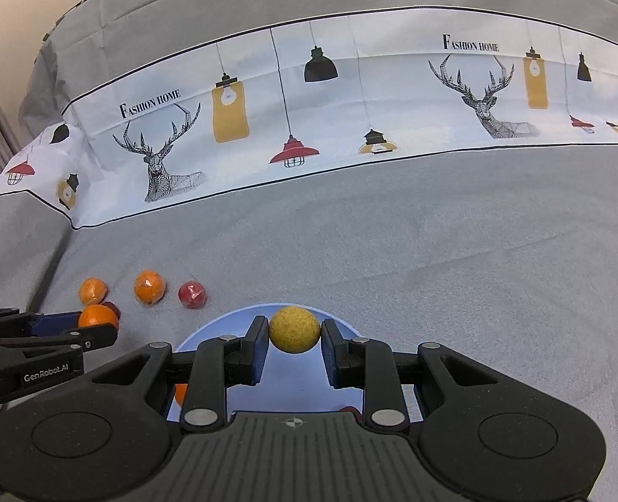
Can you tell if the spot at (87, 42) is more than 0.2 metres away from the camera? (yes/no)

Yes.

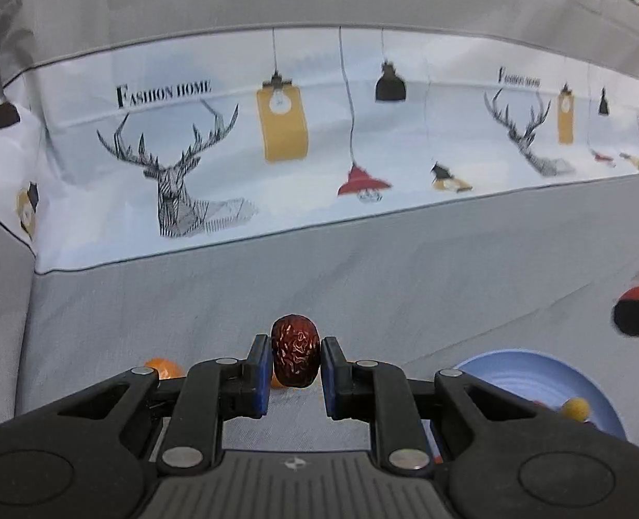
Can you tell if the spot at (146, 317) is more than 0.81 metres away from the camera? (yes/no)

No.

